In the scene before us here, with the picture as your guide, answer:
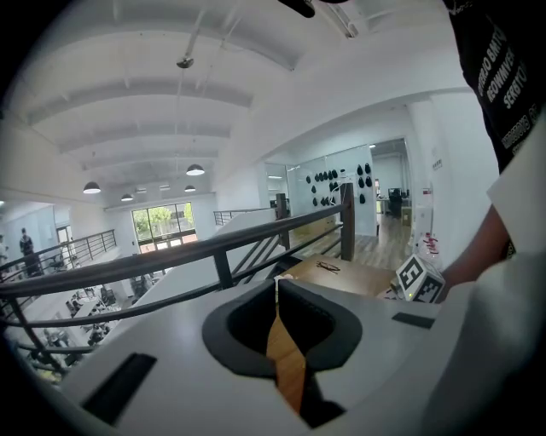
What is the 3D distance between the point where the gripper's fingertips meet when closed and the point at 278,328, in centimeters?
41.8

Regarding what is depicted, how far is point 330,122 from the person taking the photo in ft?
5.178

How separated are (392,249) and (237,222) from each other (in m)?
3.081

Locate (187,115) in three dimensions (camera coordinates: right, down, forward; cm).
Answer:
(-236.3, -275.6, 251.5)

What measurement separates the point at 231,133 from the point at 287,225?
14.483 ft

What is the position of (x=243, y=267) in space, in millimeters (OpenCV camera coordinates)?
(-566, 912, 2191)

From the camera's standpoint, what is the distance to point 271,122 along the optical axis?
237.3cm

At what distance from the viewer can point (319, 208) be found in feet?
13.474

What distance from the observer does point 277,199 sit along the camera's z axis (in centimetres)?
266.9

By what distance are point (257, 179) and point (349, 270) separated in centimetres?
333.4

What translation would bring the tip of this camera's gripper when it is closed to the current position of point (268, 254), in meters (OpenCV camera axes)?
(-0.143, 0.685, 2.395)

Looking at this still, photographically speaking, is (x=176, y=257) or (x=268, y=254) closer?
(x=176, y=257)

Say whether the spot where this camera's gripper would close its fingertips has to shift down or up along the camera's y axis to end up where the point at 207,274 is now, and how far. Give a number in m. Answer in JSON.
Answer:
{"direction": "down", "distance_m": 0.876}

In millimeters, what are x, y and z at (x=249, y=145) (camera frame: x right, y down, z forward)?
(-681, -1934, 3139)

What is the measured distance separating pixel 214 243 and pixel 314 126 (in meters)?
2.159

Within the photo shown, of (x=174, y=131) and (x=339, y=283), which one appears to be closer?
(x=339, y=283)

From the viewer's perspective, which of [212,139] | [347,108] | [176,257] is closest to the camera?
[176,257]

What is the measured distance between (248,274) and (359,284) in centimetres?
56.2

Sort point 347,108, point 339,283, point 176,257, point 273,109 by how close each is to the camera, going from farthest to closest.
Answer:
point 273,109, point 347,108, point 339,283, point 176,257

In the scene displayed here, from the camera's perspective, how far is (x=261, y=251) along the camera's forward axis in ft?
7.963

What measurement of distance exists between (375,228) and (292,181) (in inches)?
119.40

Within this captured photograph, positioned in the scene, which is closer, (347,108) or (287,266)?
(347,108)

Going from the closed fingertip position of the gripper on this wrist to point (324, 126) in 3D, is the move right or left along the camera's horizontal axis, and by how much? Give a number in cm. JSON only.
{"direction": "right", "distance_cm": 77.4}

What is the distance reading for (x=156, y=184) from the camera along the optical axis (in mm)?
4347

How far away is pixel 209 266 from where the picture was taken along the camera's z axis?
1.860 m

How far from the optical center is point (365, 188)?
2.894 meters

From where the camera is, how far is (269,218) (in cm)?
267.3
